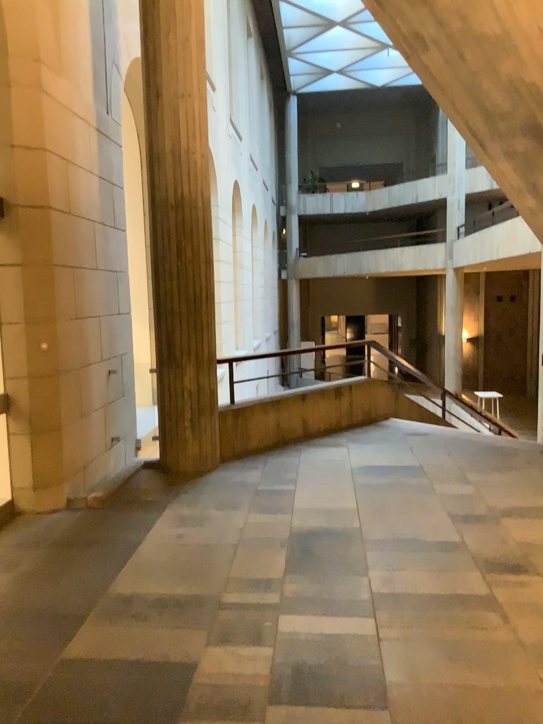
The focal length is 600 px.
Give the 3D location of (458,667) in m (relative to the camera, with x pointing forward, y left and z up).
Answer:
(2.43, -0.76, -1.27)

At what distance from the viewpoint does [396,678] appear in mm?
2365

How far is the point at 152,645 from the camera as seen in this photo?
2.63 metres

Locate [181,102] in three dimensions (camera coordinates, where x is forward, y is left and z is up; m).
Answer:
(4.88, 0.73, 2.05)

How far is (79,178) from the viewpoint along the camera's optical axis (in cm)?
448

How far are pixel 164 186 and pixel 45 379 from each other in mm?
1844

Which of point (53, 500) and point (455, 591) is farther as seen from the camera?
point (53, 500)

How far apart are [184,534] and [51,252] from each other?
2.15 m

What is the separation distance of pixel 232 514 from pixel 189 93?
131 inches

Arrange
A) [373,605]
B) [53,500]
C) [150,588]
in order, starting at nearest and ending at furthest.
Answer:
1. [373,605]
2. [150,588]
3. [53,500]

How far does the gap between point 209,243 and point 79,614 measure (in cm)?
304

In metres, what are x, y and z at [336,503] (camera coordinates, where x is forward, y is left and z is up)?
(4.29, -0.47, -1.07)

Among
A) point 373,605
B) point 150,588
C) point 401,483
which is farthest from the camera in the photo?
point 401,483

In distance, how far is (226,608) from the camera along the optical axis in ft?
9.61

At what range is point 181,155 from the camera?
16.1ft

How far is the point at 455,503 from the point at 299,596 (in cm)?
167

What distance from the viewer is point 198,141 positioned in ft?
16.0

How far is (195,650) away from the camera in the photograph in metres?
2.59

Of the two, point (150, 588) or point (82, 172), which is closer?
point (150, 588)

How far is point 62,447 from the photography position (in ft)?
14.2

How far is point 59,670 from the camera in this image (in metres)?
2.45

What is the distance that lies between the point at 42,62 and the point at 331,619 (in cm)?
397

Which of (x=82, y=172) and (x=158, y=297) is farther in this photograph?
(x=158, y=297)
